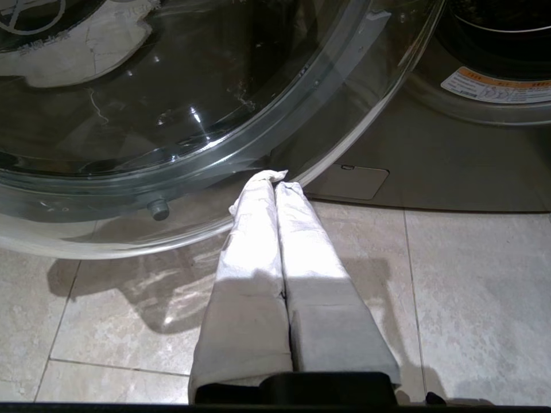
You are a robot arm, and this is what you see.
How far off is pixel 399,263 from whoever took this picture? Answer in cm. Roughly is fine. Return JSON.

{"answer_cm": 80}

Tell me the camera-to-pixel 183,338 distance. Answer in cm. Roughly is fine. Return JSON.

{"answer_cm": 67}

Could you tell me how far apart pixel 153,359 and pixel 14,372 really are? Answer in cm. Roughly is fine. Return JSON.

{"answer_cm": 24}

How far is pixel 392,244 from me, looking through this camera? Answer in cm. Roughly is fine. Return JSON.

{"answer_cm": 82}

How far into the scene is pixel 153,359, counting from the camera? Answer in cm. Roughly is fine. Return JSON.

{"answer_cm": 65}

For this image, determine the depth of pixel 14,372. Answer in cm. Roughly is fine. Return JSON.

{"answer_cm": 60}

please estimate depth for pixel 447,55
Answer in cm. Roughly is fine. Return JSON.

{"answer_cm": 56}

